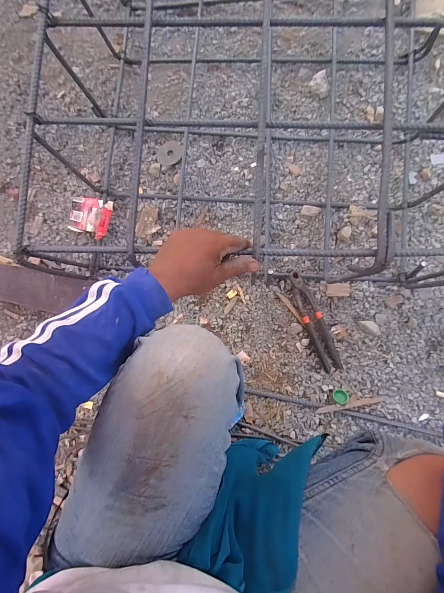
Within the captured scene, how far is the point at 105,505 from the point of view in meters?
0.294

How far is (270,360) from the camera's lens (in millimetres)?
651

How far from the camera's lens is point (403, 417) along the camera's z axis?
0.616m

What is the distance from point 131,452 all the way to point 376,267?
0.364m

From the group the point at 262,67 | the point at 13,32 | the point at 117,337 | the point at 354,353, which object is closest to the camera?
the point at 117,337

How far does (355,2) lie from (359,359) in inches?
32.12

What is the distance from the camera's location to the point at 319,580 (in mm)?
312

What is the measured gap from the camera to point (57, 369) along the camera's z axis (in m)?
0.278

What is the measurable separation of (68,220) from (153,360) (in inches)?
22.38

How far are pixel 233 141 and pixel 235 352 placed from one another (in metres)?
0.486

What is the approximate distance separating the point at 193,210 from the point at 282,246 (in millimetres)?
219

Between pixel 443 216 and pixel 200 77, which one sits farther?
pixel 200 77

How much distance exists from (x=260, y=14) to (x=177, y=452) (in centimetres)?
94.0

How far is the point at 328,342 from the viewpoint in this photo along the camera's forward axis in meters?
0.633

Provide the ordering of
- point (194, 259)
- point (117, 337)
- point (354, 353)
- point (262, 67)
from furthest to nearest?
point (262, 67) > point (354, 353) > point (194, 259) > point (117, 337)

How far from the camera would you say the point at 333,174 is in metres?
0.667

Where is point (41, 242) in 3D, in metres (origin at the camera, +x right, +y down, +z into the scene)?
(-0.432, -0.130, 0.716)

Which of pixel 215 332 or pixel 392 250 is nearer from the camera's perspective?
pixel 392 250

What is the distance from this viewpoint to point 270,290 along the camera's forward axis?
0.663 meters

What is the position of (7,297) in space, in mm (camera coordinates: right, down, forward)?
(-504, 2, 702)

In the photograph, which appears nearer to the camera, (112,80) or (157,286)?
(157,286)

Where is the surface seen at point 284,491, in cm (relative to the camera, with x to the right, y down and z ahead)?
(7.9, 24.7, 37.8)

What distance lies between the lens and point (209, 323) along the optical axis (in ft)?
2.197
